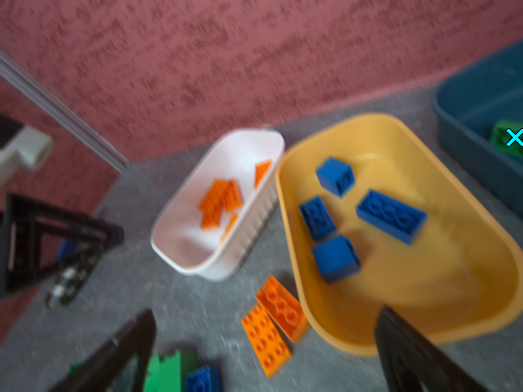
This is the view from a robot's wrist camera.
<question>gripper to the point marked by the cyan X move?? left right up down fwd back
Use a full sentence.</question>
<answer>Relative to the jaws and in their own frame, the point marked by the cyan X is 10.6in right, 1.2in up and 6.8in forward.</answer>
